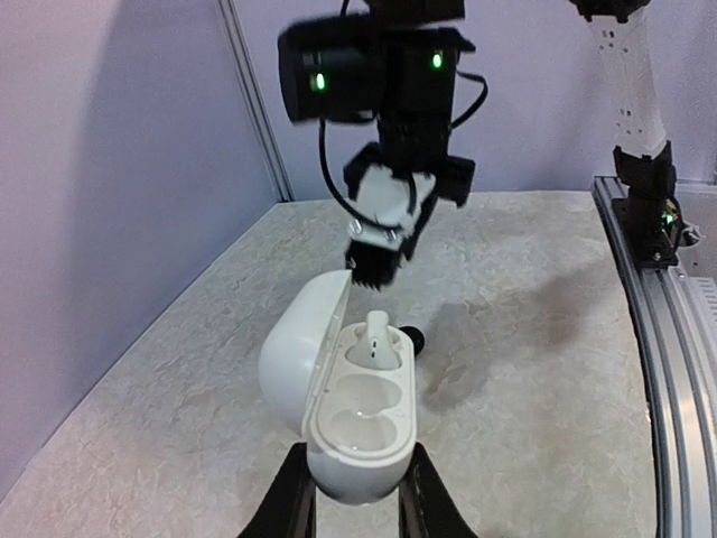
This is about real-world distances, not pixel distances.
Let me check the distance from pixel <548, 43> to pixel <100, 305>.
89.2 cm
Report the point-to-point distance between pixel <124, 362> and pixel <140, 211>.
25.8 cm
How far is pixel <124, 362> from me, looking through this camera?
51.2 cm
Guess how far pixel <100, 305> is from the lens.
51.5 cm
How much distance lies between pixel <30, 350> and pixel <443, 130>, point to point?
59.1 cm
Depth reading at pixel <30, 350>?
39.9 cm
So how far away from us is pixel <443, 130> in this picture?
26.7 cm
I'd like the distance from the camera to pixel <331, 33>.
20.9 cm
